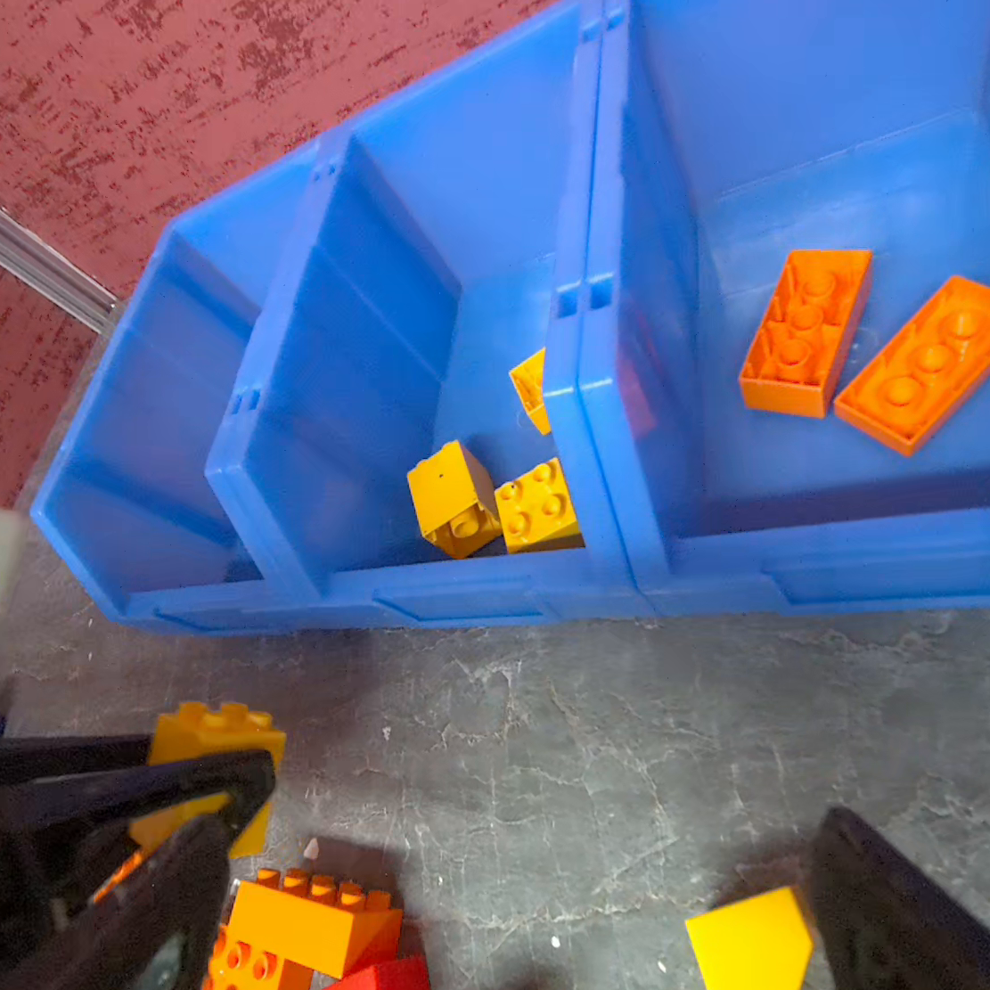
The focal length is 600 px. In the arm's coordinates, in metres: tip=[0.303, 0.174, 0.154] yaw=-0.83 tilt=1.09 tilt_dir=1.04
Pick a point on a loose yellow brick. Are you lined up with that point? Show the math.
Loose yellow brick: at (749, 961)
Going straight down, the gripper lands at: (718, 872)
Error right in the picture: about 0.011 m
Error up in the picture: about -0.021 m
Picture right, in the arm's axes = (cos(yaw), sin(yaw)) = (cos(-0.83), sin(-0.83)) = (0.675, -0.738)
Picture up, in the arm's axes = (-sin(yaw), cos(yaw)) = (0.738, 0.675)
Move = error right * picture right + error up * picture up = 0.011 * (0.675, -0.738) + (-0.021) * (0.738, 0.675) = (-0.008, -0.022) m
New position = tip + move = (0.303, 0.174) + (-0.008, -0.022) = (0.295, 0.152) m
Distance to move = sqrt((-0.008)^2 + (-0.022)^2) = 0.023 m
Lined up (within 0.02 m)? 0.023 >= 0.02, so no
